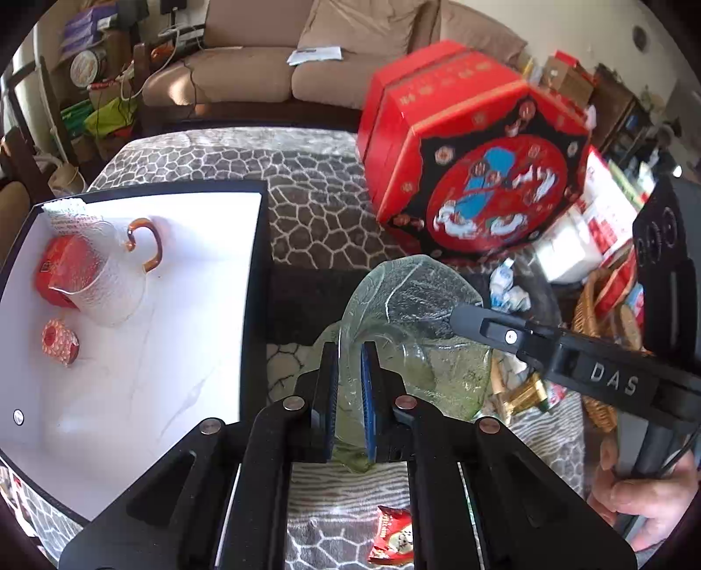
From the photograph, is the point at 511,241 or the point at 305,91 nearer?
the point at 511,241

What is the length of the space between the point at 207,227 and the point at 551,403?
0.464 meters

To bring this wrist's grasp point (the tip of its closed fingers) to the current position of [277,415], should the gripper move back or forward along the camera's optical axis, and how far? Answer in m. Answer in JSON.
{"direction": "back", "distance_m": 0.058}

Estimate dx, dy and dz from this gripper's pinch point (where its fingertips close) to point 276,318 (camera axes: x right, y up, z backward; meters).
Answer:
(-0.074, 0.002, -0.147)

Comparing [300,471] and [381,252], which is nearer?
[300,471]

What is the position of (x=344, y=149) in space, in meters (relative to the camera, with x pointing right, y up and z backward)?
(-0.005, 0.255, -0.459)

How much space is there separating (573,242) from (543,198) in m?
0.177

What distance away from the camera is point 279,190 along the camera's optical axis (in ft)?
1.230

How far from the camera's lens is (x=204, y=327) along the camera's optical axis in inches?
9.81

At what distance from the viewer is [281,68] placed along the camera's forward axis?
0.733 m

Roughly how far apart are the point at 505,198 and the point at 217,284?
323 millimetres

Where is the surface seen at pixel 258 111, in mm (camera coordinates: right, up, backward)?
(-336, 662, -831)

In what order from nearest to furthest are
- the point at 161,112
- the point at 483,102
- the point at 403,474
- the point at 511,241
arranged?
the point at 483,102
the point at 403,474
the point at 511,241
the point at 161,112

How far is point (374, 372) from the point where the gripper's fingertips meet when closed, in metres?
0.037

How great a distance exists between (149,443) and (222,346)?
0.447ft

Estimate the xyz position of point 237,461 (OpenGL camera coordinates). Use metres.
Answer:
(-0.032, -0.051, -0.063)

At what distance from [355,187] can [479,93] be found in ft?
0.884

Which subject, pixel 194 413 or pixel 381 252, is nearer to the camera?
pixel 194 413

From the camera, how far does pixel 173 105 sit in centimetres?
73.8

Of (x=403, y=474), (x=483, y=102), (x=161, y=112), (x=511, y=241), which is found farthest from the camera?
(x=161, y=112)

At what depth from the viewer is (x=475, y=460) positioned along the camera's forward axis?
0.058 m

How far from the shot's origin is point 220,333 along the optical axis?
0.251 m

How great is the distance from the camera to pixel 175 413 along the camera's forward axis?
20.3 centimetres

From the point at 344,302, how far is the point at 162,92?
113.3 centimetres

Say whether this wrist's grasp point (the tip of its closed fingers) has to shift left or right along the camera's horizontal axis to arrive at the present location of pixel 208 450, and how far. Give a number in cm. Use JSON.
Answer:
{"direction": "left", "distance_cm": 3.6}

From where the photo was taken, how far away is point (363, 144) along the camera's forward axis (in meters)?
0.315

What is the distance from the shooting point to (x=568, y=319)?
352 mm
